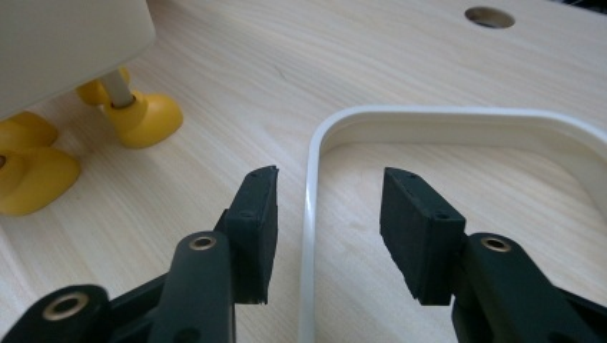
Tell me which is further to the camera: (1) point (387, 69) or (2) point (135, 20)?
(1) point (387, 69)

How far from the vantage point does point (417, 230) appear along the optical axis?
76 mm

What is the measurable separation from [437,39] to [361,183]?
0.647ft

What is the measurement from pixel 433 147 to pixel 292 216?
10.8 cm

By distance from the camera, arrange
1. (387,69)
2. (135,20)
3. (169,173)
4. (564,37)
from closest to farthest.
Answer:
1. (135,20)
2. (169,173)
3. (387,69)
4. (564,37)

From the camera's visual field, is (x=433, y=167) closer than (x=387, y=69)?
Yes

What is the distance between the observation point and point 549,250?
0.540ft

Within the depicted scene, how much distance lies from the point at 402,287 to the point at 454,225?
0.315ft

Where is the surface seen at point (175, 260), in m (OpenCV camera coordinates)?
(-0.026, 0.018, 0.064)

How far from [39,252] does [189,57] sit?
0.623 feet

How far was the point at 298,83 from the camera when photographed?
0.839ft

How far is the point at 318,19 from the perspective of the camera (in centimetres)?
32.5

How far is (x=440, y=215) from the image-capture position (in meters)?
0.07

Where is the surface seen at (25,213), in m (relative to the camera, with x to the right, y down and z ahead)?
(-0.160, 0.024, 0.178)

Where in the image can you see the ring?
(309, 236)

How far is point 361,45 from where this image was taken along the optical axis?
293 mm

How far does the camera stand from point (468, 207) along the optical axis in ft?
0.59

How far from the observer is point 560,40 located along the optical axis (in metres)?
0.30
